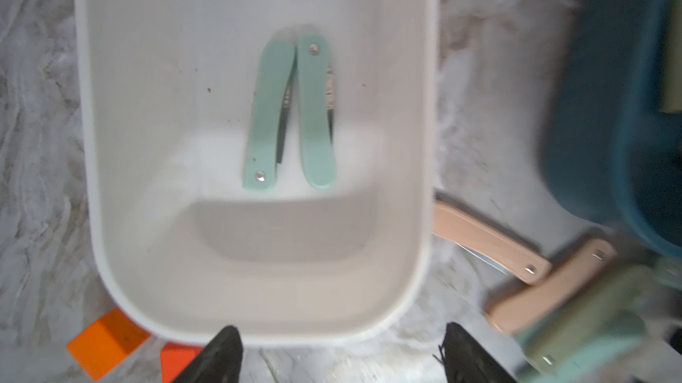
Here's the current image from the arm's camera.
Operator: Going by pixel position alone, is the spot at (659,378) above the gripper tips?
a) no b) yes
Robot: a)
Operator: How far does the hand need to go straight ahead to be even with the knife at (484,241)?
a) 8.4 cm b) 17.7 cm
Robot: a)
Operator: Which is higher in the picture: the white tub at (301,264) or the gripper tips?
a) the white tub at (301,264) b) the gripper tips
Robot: a)
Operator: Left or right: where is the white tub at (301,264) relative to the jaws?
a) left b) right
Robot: a)
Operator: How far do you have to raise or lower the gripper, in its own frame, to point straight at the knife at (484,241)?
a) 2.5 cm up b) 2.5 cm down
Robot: b)
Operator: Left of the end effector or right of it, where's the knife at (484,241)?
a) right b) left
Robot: a)
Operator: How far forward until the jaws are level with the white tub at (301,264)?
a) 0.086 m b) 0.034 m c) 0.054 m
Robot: a)
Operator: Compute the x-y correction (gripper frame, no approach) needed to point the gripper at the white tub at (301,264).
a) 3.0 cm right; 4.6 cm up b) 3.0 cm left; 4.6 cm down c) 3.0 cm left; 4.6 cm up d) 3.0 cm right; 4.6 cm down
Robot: b)
